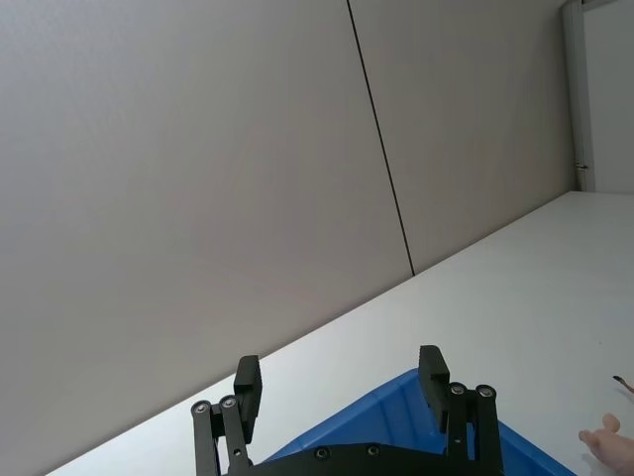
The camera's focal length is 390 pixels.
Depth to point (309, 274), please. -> 573 millimetres.
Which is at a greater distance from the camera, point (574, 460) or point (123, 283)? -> Point (123, 283).
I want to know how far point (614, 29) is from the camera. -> 641 millimetres.
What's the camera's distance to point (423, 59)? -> 599 millimetres.
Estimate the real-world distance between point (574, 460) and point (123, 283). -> 475 millimetres.
